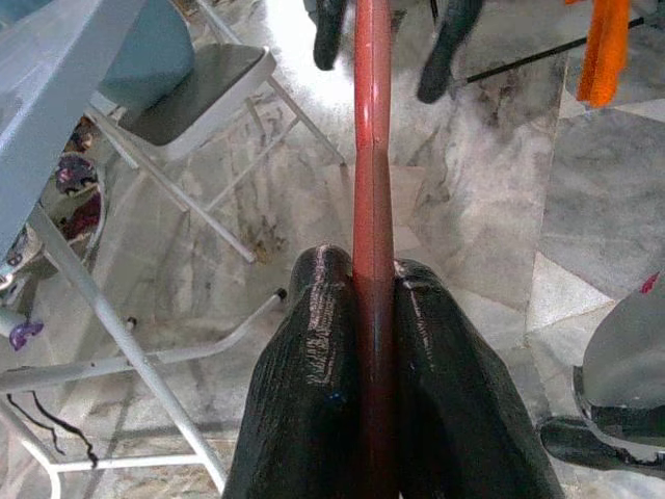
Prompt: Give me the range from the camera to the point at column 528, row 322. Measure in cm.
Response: 84.6cm.

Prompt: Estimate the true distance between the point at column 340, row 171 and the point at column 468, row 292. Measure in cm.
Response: 55.6cm.

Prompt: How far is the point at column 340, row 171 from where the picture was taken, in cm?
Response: 127.5cm.

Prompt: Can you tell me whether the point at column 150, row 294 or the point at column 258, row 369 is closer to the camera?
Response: The point at column 258, row 369.

